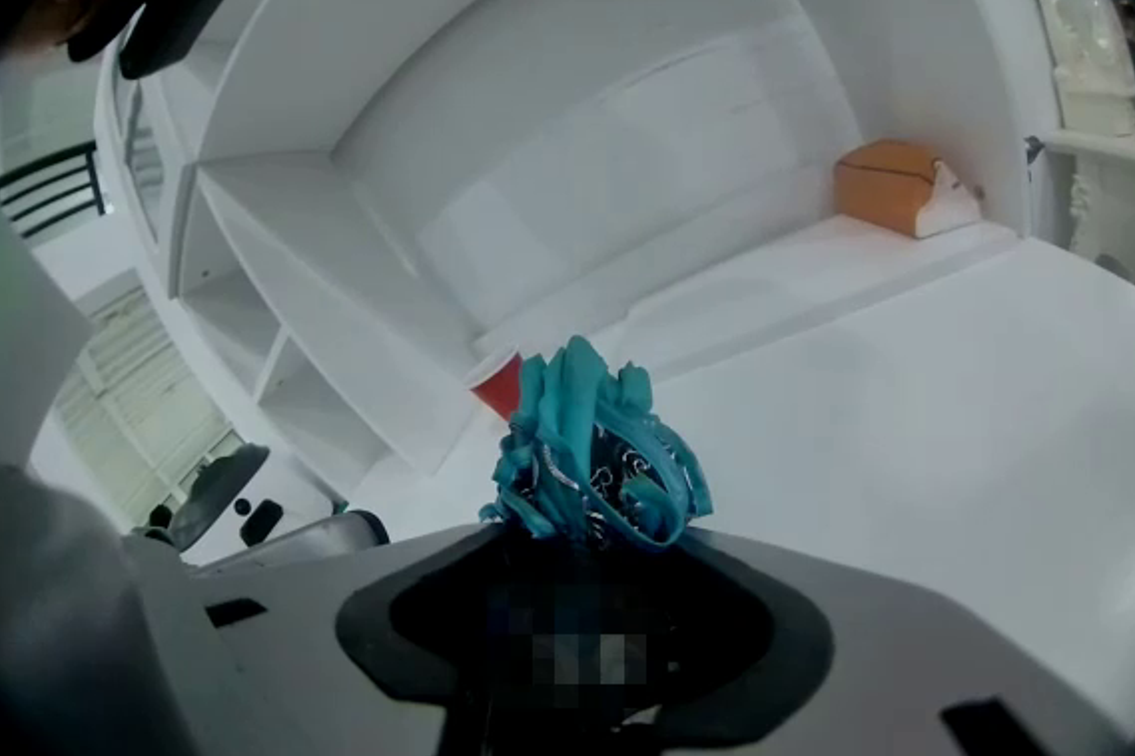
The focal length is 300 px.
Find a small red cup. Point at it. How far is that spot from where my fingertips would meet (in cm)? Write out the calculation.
Where the fingertips would meet: at (563, 517), depth ≈ 10.7 cm
Small red cup: at (497, 378), depth ≈ 28.9 cm
Ahead = object depth - fingertip depth = 28.9 - 10.7 = 18.2 cm
Right of the fingertips ≈ -7.6 cm
Down from the fingertips ≈ -5.1 cm
Distance = √(ahead² + right² + down²) = √(18.2² + (-7.6)² + (-5.1)²) = 20.4 cm
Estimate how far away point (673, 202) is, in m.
0.368
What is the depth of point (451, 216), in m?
0.418
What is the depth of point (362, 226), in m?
0.389
